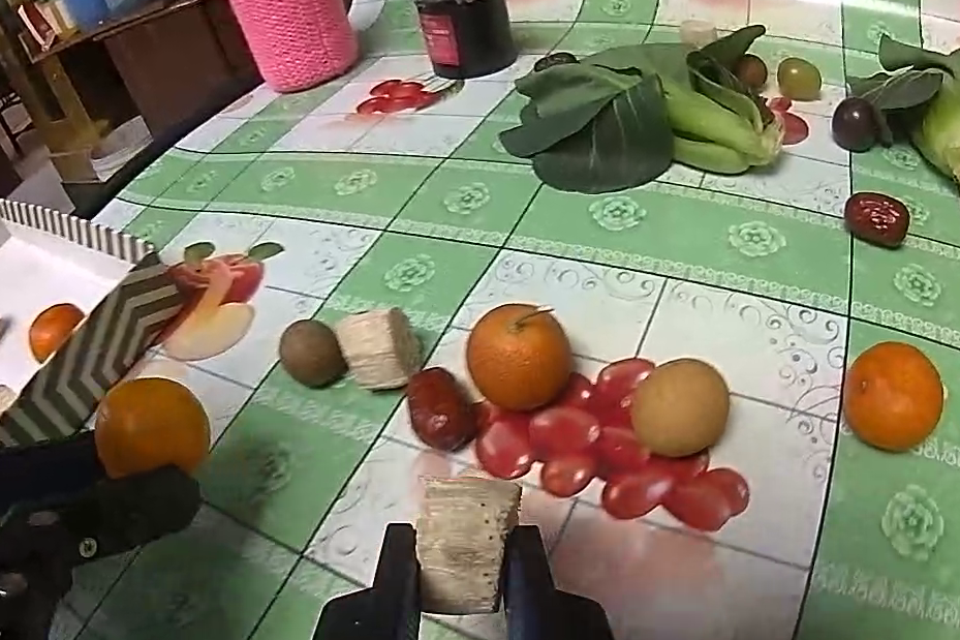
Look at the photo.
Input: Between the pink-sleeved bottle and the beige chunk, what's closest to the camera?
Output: the beige chunk
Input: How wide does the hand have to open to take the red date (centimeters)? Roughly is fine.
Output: about 2 centimetres
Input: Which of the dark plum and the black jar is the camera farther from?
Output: the black jar
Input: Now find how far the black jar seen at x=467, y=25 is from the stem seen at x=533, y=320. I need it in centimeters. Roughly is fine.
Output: about 26 centimetres
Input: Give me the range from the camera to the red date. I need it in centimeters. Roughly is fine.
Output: about 19 centimetres
